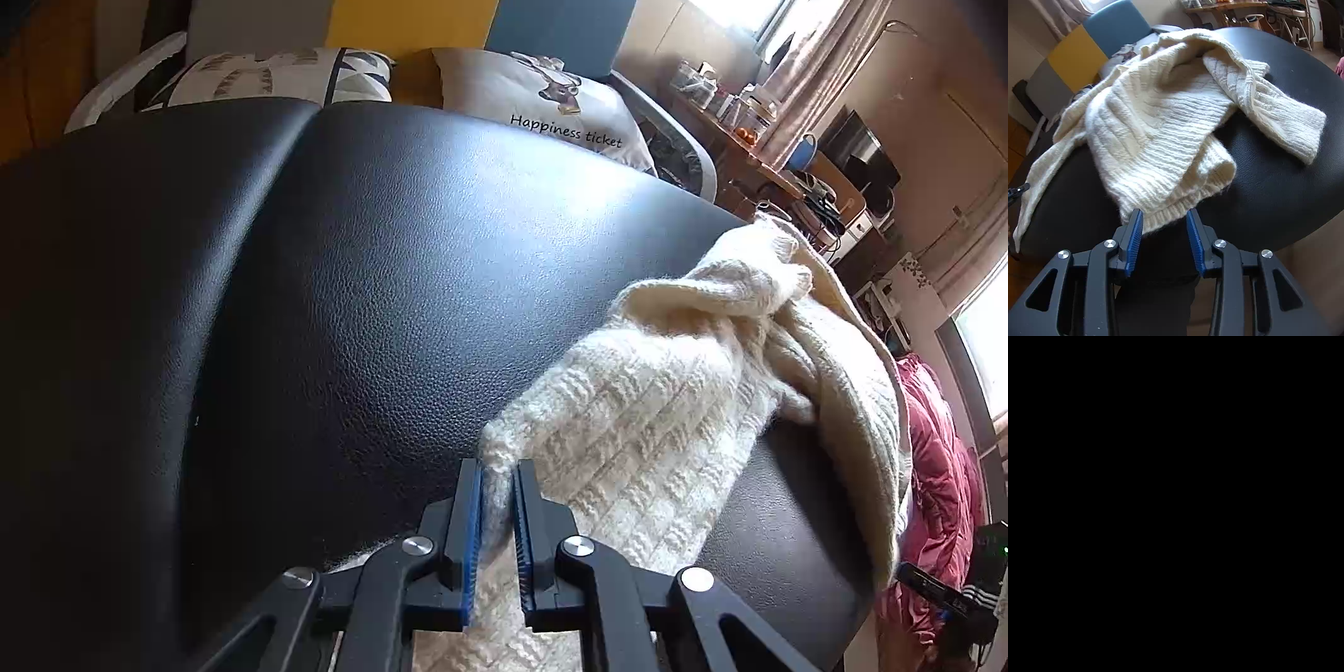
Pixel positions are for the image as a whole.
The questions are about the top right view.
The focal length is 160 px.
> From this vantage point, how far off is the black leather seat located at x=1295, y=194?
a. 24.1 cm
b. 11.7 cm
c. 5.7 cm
b
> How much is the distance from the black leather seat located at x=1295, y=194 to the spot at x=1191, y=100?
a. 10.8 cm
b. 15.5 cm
b
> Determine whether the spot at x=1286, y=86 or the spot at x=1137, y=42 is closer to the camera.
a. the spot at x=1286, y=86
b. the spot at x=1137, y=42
a
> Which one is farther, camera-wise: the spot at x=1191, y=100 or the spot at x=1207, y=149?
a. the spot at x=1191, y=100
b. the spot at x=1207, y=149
a
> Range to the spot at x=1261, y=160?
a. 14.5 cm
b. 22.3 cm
a
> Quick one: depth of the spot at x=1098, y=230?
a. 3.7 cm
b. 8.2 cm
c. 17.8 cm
c
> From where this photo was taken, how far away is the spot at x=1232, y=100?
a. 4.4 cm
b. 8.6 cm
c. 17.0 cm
c
